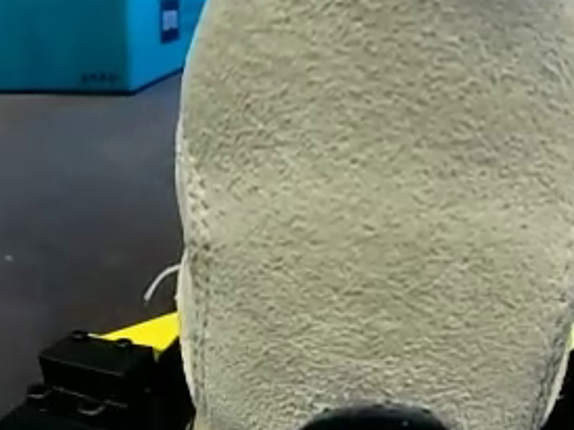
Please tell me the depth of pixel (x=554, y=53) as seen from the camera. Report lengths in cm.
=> 5.8 cm
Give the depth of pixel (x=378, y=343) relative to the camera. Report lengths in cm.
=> 6.6 cm
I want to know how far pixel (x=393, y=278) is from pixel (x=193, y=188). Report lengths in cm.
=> 3.6 cm
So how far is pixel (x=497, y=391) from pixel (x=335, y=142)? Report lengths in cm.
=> 5.1 cm
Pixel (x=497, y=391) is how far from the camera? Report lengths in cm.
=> 6.6 cm
